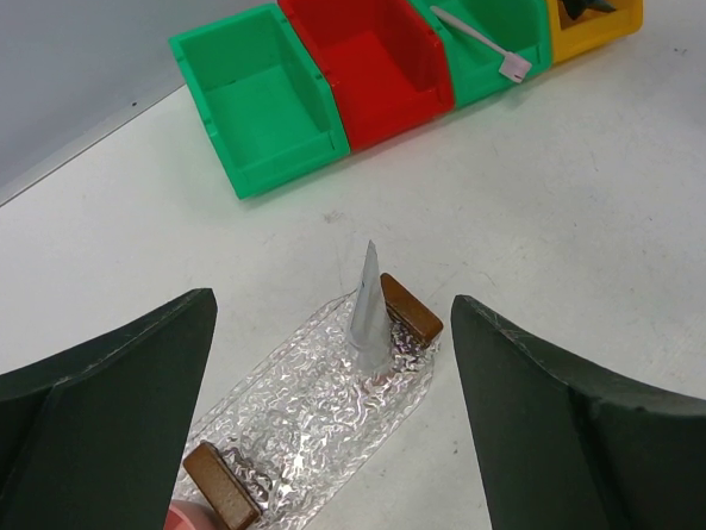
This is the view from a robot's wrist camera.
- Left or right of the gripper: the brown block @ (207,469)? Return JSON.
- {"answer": "left"}
